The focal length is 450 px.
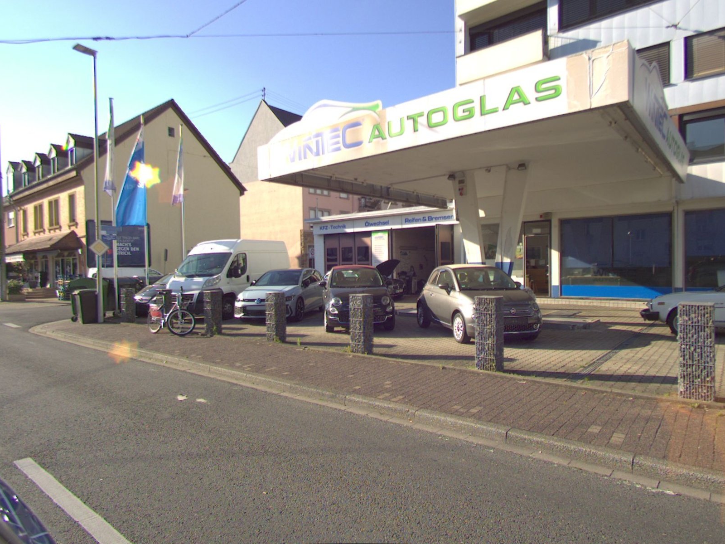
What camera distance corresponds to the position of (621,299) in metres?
15.1

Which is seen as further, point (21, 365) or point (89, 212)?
point (89, 212)

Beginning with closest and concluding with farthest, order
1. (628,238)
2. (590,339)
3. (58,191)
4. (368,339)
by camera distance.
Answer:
(368,339) → (590,339) → (628,238) → (58,191)

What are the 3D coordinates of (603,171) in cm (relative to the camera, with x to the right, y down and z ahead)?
(681, -276, 1278)

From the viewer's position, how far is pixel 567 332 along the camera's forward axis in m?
9.90

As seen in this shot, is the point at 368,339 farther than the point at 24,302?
No

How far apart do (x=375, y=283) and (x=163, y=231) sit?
24.7 meters

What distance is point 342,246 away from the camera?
948 inches

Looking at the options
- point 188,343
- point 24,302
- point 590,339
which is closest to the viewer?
point 590,339

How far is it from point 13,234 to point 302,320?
36.9 m

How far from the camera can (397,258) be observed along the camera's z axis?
2317 centimetres

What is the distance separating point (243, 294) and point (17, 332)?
24.2ft

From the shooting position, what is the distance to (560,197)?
15649mm

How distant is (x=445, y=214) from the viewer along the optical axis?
1985 cm

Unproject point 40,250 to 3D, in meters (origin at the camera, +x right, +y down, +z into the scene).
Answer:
(-19.51, -1.24, 27.34)

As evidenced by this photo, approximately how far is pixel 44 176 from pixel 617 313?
122 feet

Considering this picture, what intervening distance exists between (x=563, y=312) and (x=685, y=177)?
17.2 ft

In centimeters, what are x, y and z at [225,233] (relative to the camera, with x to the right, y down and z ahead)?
(-1055, -292, 3492)

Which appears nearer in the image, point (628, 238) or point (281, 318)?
point (281, 318)

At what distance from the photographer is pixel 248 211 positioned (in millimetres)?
46060

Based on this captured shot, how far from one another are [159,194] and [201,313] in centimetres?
2123

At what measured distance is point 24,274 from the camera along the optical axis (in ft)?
113

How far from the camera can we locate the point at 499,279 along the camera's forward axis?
926 centimetres
